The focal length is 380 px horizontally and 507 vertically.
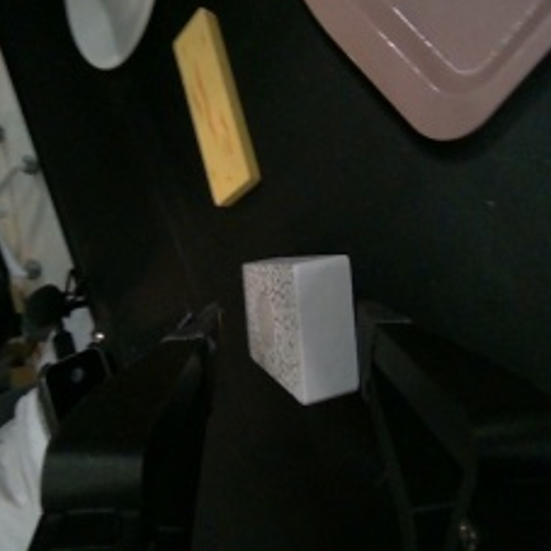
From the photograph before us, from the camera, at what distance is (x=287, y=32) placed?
180mm

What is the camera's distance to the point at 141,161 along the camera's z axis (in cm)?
24.8

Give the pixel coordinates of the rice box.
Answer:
(304, 331)

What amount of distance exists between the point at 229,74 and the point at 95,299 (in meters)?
0.175

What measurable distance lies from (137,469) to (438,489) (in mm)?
80

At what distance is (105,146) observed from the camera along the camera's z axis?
26.9cm

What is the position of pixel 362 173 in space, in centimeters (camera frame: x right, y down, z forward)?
(3.8, -3.3, 16.5)

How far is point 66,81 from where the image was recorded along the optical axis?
0.292 metres

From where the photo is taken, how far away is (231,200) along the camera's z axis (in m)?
0.204

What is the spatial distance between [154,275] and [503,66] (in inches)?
8.07

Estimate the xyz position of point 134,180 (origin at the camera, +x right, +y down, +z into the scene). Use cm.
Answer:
(-9.5, -4.8, 25.4)

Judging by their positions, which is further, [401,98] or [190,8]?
[190,8]

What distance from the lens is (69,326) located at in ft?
0.990

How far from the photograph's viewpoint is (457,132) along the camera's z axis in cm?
13.9

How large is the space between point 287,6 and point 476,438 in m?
0.163

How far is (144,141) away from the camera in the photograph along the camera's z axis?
24.5cm

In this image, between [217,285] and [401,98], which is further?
[217,285]

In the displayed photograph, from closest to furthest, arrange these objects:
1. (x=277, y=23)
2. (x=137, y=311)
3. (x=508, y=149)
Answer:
1. (x=508, y=149)
2. (x=277, y=23)
3. (x=137, y=311)
